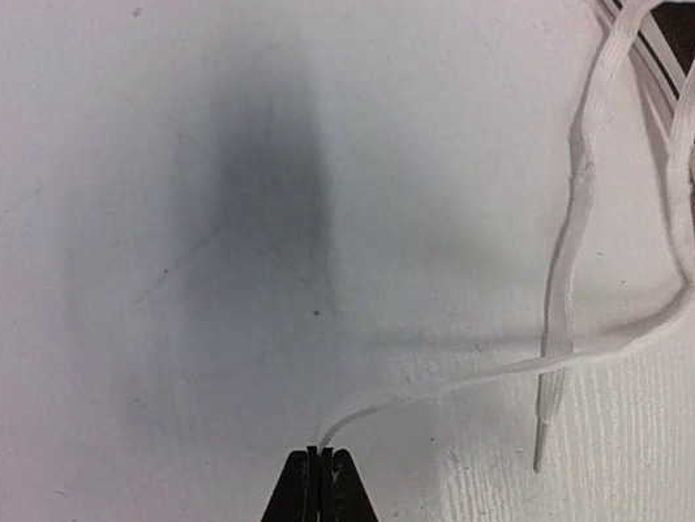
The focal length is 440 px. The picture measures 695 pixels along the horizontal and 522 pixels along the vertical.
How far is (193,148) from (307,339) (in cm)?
7.9

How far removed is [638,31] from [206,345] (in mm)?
202

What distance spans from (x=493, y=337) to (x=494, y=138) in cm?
6.7

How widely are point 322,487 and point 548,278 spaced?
3.92 inches

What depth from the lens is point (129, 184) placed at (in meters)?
0.149

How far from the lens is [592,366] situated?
0.133m

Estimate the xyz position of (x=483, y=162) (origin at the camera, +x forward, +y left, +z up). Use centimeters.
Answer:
(14.3, -4.6, 3.3)

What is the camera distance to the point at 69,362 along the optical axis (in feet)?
0.469

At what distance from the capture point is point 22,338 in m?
0.145

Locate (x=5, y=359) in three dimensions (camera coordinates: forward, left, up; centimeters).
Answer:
(14.5, 14.2, -4.3)

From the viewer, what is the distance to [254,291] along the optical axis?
142 mm

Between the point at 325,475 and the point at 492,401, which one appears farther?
the point at 492,401

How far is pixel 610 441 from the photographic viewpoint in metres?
0.129

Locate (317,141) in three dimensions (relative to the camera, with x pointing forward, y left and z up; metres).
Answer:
(0.147, 0.010, 0.040)

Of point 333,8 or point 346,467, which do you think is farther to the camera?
point 333,8

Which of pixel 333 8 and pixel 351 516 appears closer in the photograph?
pixel 351 516

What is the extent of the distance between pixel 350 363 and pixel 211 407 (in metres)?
0.049

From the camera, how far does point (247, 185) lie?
0.146 meters

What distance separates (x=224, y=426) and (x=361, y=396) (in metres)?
0.047

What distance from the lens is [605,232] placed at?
0.451 ft

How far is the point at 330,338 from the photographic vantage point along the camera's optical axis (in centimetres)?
13.9
